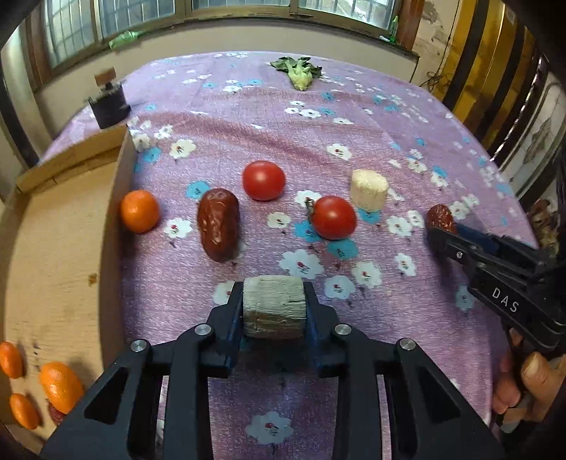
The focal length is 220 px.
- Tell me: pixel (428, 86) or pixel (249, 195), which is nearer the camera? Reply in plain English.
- Pixel (249, 195) is closer.
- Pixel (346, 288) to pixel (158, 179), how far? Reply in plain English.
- 178 millimetres or so.
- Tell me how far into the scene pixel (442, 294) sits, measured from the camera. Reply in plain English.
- Estimated at 133 millimetres.
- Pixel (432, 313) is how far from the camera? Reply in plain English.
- About 125 millimetres from the camera.
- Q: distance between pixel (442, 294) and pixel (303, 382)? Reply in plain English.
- Roughly 129 millimetres in a straight line.
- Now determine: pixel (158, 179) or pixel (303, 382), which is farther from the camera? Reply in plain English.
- Pixel (158, 179), by depth.
